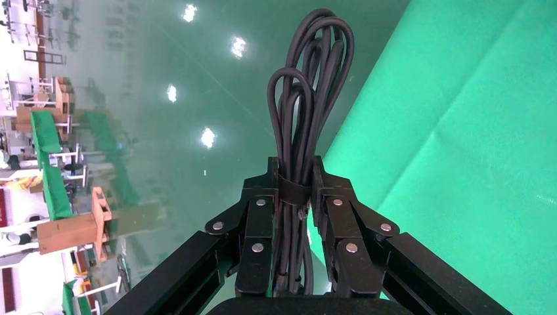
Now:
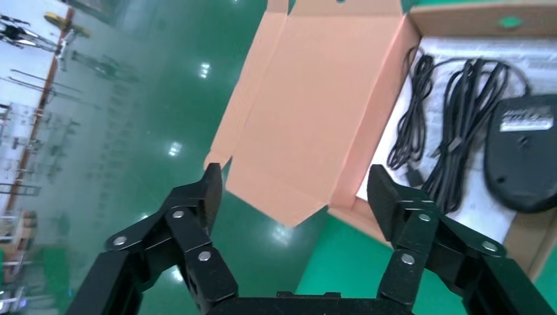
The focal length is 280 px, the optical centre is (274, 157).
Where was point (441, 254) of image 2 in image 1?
on the gripper
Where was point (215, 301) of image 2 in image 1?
on the gripper
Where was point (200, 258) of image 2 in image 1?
on the gripper
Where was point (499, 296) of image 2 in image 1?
on the gripper
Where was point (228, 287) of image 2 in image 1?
on the gripper
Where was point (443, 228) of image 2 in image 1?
on the gripper
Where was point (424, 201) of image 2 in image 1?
on the gripper
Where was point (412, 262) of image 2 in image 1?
on the gripper
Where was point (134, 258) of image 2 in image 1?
on the gripper
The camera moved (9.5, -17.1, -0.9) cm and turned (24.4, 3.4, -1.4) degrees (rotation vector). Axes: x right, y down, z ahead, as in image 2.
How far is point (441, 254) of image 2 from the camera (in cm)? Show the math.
In image 1: it moves with the camera, so can't triangulate
Depth ≈ 10.8 cm
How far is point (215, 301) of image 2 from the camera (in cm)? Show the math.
In image 1: it moves with the camera, so can't triangulate
Depth ≈ 7.3 cm
